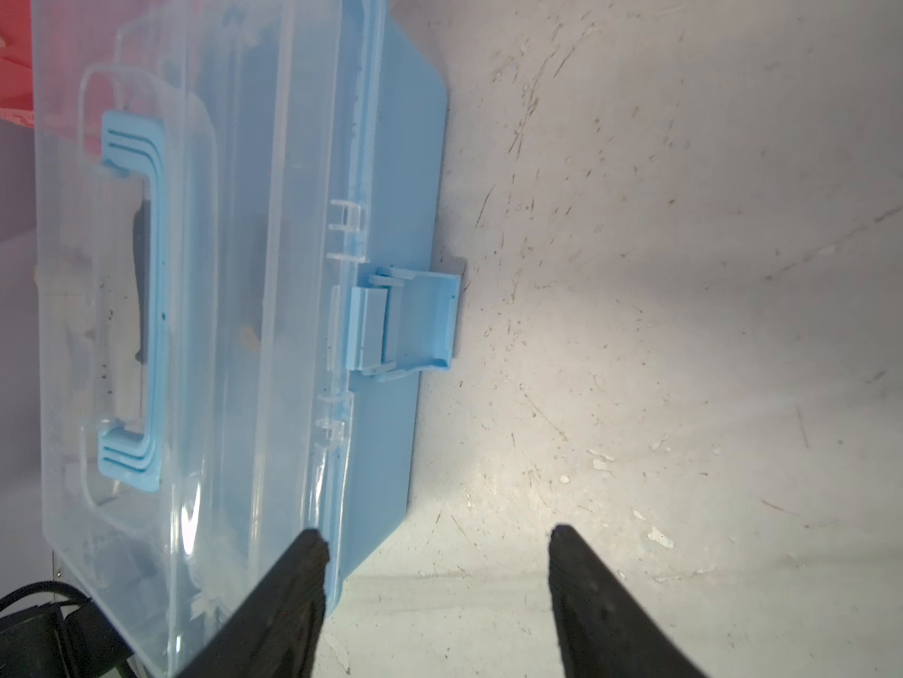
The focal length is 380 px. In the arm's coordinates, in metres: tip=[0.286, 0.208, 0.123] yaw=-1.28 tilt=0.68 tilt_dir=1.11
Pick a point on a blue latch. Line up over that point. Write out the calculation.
Blue latch: at (403, 312)
Where the gripper would land: (546, 439)
Gap right in the image ≈ -0.050 m
Gap up in the image ≈ 0.058 m
Image right, in the arm's axes = (cos(yaw), sin(yaw)) = (cos(-1.28), sin(-1.28)) = (0.287, -0.958)
Image up, in the arm's axes = (-sin(yaw), cos(yaw)) = (0.958, 0.287)
Move = gap right × image right + gap up × image up = -0.050 × (0.287, -0.958) + 0.058 × (0.958, 0.287) = (0.041, 0.065) m
Target = tip + move = (0.286, 0.208) + (0.041, 0.065) = (0.327, 0.273) m
Length of the move = √(0.041² + 0.065²) = 0.077 m
Already lined up (within 0.02 m)? 0.077 ≥ 0.02, so no
